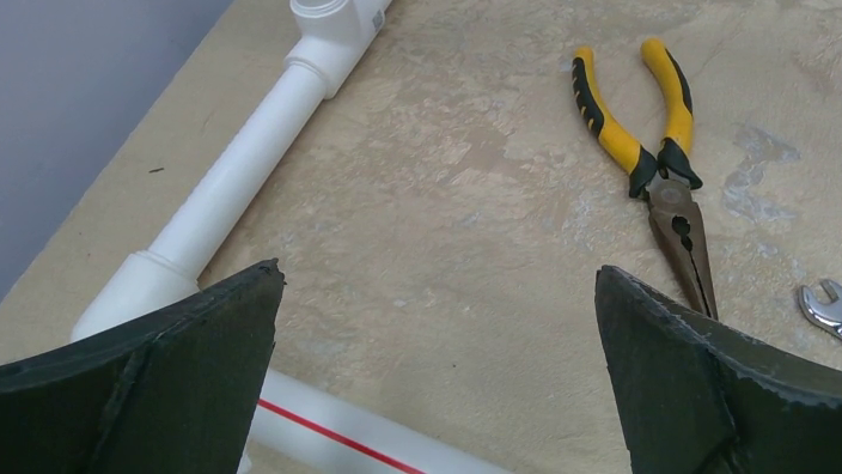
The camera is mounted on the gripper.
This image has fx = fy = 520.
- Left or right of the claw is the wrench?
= right
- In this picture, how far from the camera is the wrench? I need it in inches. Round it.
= 8
